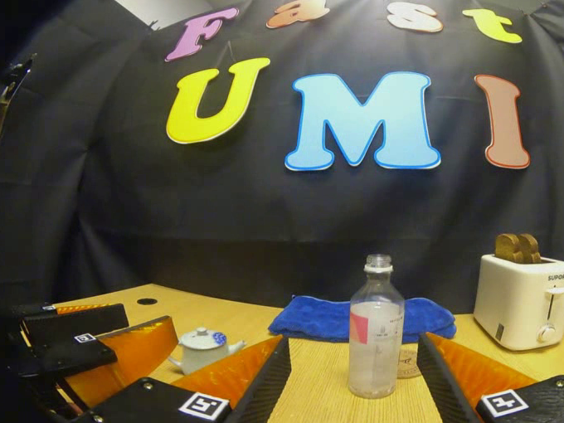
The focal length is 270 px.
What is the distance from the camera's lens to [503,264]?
1.022 feet

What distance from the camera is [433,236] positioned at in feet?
1.634

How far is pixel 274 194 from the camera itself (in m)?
0.612

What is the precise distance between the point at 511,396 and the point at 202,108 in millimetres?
828

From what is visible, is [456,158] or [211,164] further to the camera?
[211,164]

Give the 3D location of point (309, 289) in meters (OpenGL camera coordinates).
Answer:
(0.058, -0.201, -0.581)

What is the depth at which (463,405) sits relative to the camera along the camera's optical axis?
50 mm

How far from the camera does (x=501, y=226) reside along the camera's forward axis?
1.482ft

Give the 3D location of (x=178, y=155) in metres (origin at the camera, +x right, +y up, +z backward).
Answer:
(-0.305, 0.180, -0.708)

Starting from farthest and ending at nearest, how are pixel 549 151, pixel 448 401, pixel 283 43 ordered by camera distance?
pixel 283 43 → pixel 549 151 → pixel 448 401

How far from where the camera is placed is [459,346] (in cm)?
9.4

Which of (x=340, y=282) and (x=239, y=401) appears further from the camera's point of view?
(x=340, y=282)

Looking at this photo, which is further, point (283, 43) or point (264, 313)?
point (283, 43)

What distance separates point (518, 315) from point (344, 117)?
1.926 feet

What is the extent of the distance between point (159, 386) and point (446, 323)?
45.8cm

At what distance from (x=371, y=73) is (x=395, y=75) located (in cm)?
6.2

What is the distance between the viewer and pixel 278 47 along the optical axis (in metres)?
0.685

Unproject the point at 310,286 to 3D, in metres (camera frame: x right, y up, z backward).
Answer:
(0.060, -0.194, -0.580)

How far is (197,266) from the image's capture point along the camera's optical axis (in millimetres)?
680

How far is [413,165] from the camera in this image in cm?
52.0

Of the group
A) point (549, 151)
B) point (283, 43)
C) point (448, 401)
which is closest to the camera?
point (448, 401)

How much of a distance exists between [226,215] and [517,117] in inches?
32.66

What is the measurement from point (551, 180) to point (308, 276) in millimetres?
705
